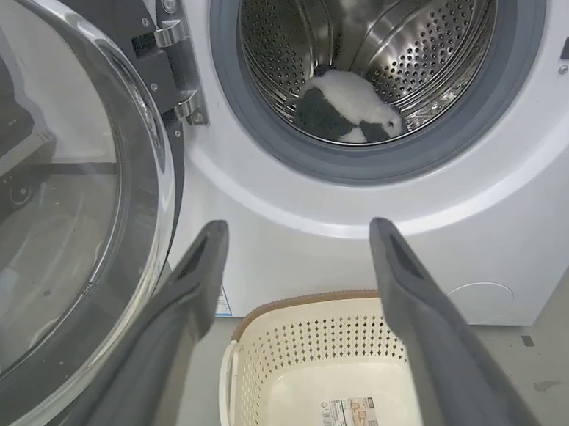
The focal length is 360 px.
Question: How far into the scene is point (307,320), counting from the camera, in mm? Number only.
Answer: 553

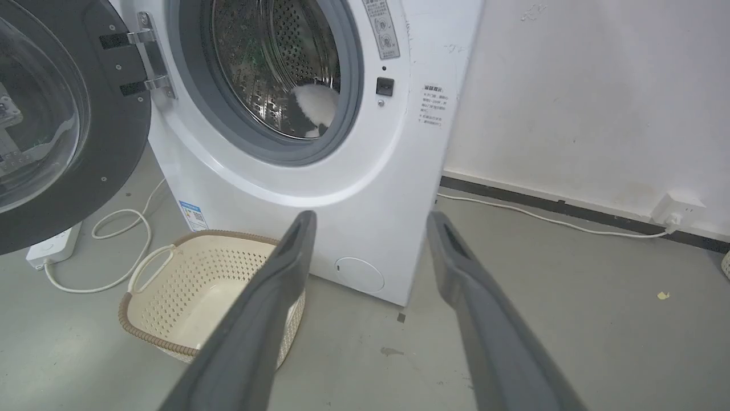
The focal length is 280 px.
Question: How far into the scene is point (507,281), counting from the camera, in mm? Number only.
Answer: 711

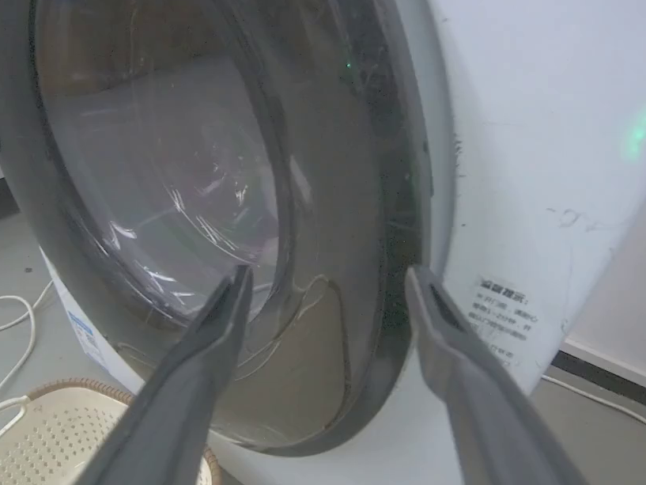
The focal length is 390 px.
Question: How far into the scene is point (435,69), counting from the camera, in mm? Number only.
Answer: 160

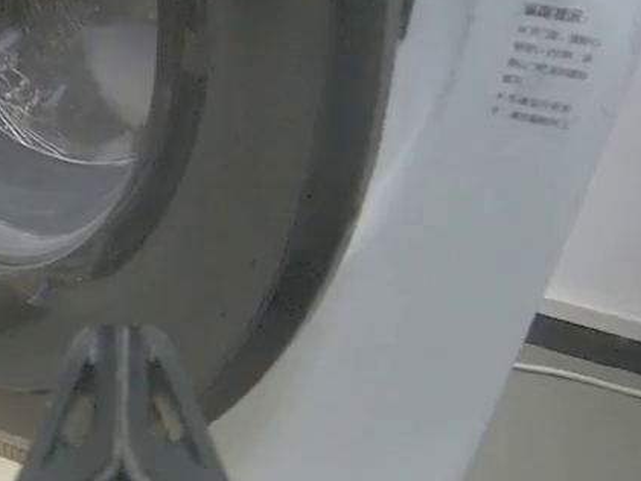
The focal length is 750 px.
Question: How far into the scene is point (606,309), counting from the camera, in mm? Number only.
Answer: 959

